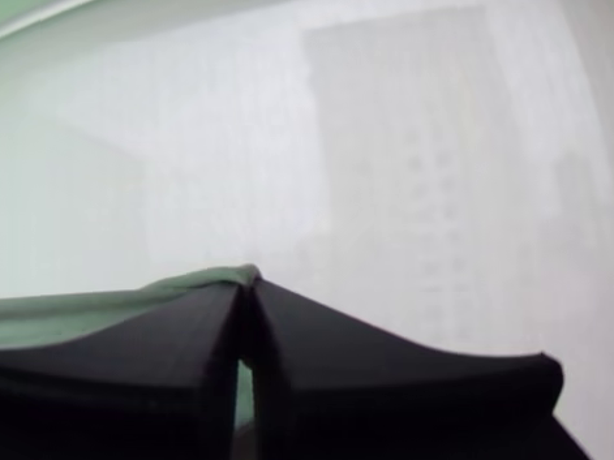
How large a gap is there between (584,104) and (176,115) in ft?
2.098

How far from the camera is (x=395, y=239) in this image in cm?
60.9

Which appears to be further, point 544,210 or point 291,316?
point 544,210

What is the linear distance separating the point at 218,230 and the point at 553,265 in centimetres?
49.2

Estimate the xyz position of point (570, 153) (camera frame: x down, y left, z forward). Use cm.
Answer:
(-10.0, -39.9, 58.3)

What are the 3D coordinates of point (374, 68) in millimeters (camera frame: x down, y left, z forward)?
(-231, -103, 617)

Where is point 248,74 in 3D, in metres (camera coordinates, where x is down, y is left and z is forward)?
(-0.230, 0.085, 0.634)

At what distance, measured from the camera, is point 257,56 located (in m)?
0.634

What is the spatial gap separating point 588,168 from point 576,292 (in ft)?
0.598

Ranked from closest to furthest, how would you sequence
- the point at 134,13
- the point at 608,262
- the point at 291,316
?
the point at 291,316 < the point at 608,262 < the point at 134,13

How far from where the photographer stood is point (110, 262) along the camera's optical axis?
0.648 m

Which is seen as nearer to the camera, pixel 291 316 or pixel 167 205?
pixel 291 316

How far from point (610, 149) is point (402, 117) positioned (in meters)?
0.348

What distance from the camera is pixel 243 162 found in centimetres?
63.2

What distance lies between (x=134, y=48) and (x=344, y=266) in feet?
1.578

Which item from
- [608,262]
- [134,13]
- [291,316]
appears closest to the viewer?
[291,316]

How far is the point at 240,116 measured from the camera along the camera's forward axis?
63.4 cm

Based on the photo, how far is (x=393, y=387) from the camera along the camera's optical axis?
4.1 cm

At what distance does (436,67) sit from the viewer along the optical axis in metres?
0.608

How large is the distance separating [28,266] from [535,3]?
96.1cm

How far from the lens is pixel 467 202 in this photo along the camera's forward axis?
23.58 inches

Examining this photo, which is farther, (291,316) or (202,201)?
(202,201)

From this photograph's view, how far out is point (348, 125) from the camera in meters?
0.619
